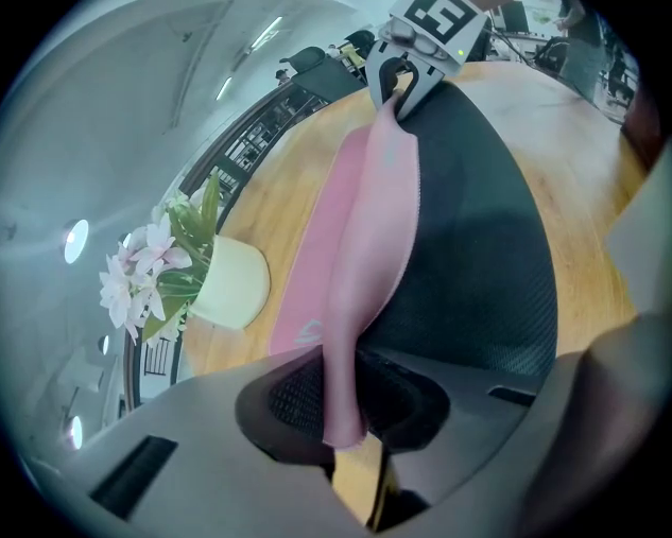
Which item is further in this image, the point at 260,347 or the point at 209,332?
the point at 209,332

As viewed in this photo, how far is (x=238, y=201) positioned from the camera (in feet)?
1.691

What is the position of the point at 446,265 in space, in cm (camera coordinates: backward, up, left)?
(-9.8, 0.2, -7.6)

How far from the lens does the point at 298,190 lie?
0.847 feet

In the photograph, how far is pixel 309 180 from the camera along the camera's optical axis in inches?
9.95

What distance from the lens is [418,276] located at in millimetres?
107

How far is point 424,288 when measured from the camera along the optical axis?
102 millimetres

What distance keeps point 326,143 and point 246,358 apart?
0.410m

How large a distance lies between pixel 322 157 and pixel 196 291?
0.974 ft

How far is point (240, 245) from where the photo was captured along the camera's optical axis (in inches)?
7.87

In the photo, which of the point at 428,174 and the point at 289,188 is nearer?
the point at 428,174

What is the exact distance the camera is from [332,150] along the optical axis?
25.8 centimetres

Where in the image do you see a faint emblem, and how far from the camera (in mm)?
(306, 331), 142 mm

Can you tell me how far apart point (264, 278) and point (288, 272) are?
3.5 cm

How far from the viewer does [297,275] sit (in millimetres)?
176

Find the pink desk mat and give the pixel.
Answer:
(368, 209)

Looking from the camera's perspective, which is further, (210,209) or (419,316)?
(210,209)

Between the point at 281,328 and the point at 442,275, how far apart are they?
6.12 inches

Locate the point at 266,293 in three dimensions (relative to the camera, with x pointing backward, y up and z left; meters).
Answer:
(-0.191, -0.031, 0.087)
